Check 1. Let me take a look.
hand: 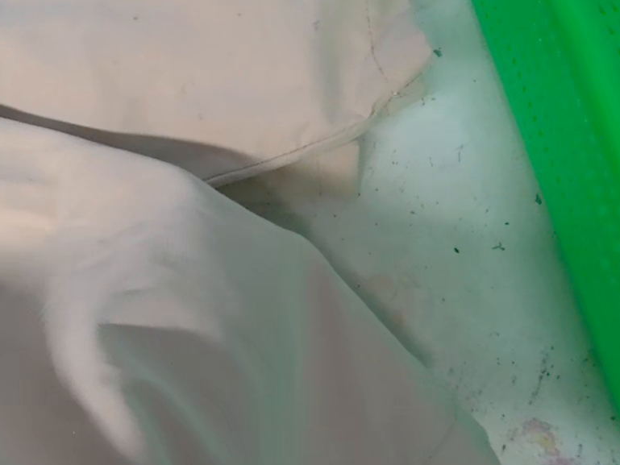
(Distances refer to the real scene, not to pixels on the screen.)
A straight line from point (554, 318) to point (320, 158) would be 13.3 cm long.
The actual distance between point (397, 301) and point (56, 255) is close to 16.9 cm.
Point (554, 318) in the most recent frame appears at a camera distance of 30.6 cm.
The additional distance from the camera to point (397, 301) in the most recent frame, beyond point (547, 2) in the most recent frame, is 5.7 cm.
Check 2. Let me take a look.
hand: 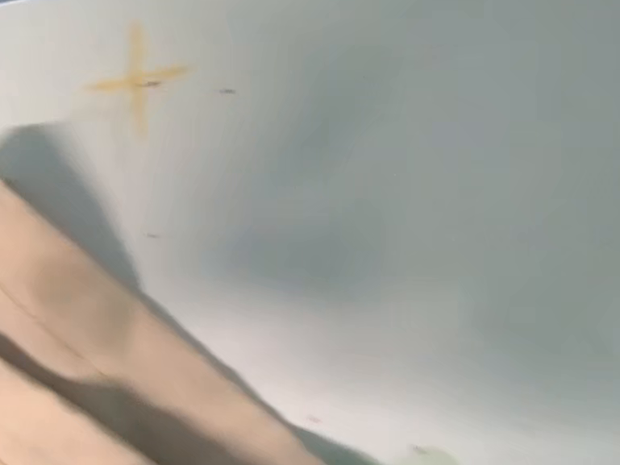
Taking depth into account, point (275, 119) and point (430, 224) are 5.1 cm apart.
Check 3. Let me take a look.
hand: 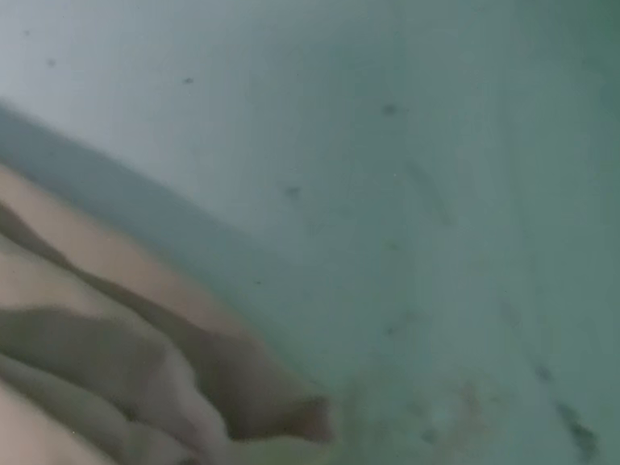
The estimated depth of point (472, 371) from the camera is 9.2 cm.
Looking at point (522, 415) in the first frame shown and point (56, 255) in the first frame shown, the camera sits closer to point (56, 255) in the first frame shown.
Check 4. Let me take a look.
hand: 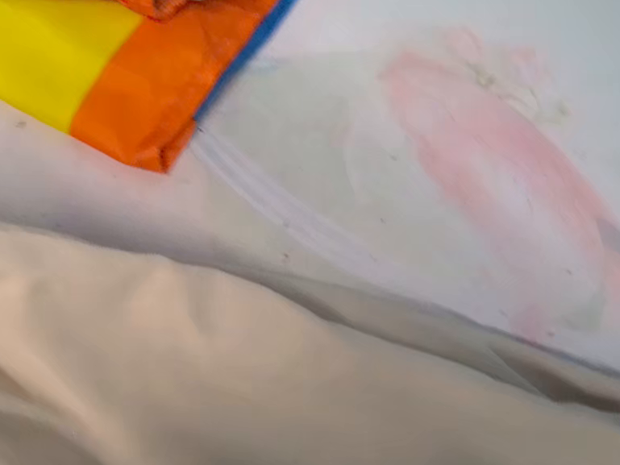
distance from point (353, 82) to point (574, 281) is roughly 14.0 cm
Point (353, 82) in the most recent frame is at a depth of 31.9 cm.
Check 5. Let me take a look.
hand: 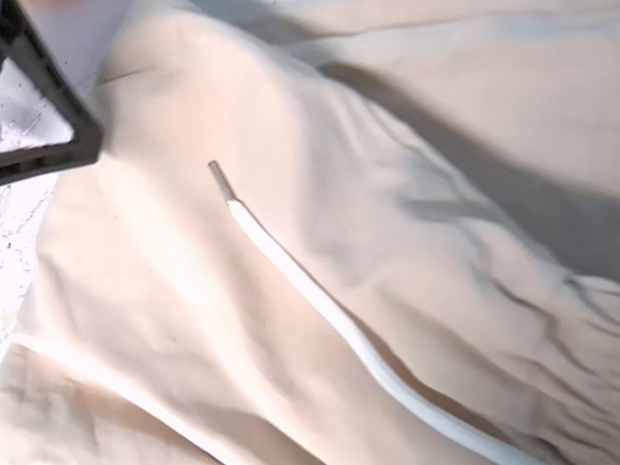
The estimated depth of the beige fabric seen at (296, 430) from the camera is 19.0 cm.
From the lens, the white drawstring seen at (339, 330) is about 19.4 cm away.
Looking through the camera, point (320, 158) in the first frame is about 30.5 cm away.
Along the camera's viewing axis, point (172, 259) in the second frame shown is 16.0 cm out.
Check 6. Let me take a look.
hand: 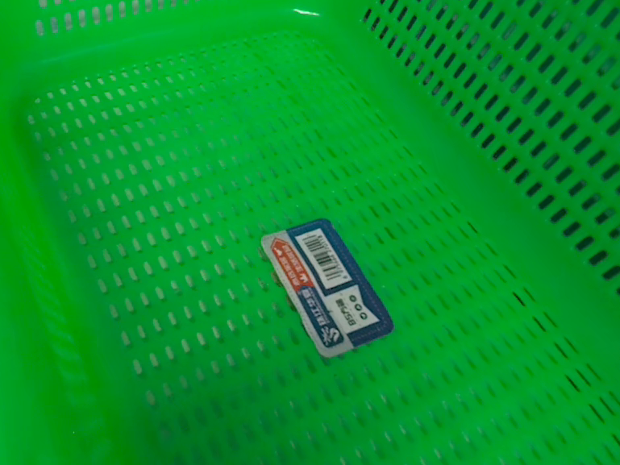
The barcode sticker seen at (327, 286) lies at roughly 22.8 cm from the camera.
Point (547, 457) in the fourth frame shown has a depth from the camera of 21.8 cm.
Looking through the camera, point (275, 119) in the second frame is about 16.8 cm away.
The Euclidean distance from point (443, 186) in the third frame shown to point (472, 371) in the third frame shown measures 2.7 cm.
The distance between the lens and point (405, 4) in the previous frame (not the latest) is 27.4 cm.
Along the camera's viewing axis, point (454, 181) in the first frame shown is 31.7 cm out.
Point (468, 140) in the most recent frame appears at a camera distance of 28.1 cm.
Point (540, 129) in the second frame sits 16.8 cm from the camera.
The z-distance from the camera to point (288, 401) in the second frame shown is 15.3 cm.
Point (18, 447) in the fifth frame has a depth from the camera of 19.9 cm.
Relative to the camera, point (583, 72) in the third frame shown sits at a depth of 9.0 cm.
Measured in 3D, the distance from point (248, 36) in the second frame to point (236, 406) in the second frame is 10.5 cm.
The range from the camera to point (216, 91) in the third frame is 8.7 cm.
